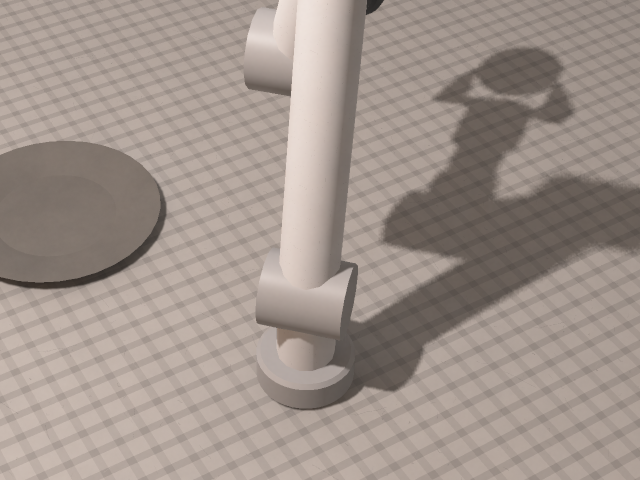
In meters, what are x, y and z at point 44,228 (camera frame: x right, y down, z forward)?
(-0.297, -0.012, 1.360)

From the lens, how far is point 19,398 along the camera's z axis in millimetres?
1195

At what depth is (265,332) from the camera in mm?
1219

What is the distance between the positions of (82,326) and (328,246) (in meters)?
0.31

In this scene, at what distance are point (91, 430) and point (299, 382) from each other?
0.20 metres

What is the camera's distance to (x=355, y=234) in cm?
137.2

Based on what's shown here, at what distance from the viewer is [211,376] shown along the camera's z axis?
1.22m

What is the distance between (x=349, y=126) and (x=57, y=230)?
0.45m

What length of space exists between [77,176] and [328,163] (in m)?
0.47

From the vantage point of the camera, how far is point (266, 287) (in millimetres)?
1121

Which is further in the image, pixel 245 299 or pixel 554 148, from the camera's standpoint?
pixel 554 148

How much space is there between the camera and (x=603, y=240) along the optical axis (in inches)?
54.17

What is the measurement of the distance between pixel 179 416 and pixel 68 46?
0.62 meters

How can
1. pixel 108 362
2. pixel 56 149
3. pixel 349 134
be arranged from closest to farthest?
1. pixel 349 134
2. pixel 108 362
3. pixel 56 149

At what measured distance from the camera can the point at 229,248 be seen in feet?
4.43

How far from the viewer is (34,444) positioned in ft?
3.79

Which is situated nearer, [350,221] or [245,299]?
[245,299]

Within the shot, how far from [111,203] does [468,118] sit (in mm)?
444

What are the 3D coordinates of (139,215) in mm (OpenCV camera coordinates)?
(-196, -27, 1368)

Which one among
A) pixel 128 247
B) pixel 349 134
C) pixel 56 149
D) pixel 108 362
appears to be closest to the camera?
pixel 349 134

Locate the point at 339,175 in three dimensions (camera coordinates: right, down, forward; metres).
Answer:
(0.016, -0.054, 1.061)

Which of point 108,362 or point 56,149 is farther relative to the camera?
point 56,149

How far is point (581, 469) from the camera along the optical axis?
45.37 inches
